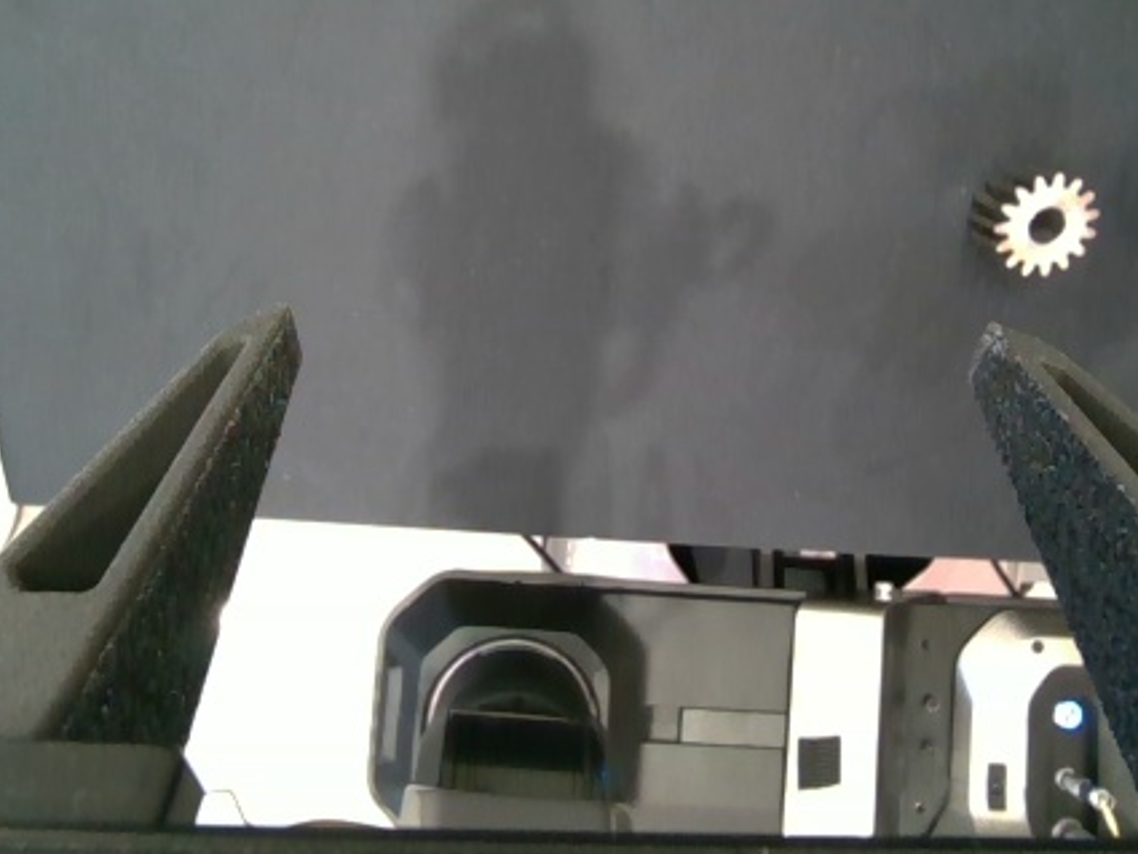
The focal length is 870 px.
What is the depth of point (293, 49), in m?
0.342
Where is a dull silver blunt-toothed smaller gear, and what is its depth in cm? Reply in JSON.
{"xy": [1032, 220], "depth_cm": 35.3}
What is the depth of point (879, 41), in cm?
34.6
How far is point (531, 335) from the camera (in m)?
0.389
